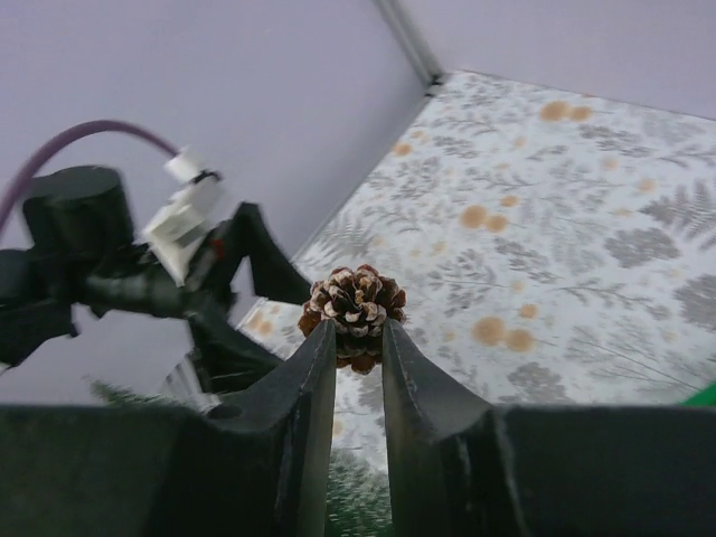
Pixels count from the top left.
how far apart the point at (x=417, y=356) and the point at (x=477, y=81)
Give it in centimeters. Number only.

78.4

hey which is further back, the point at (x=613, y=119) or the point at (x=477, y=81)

point at (x=477, y=81)

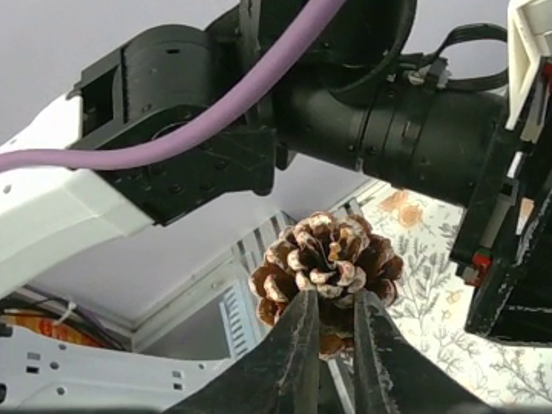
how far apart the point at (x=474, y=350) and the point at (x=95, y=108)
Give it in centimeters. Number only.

41.4

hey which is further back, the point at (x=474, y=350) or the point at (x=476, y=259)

point at (x=474, y=350)

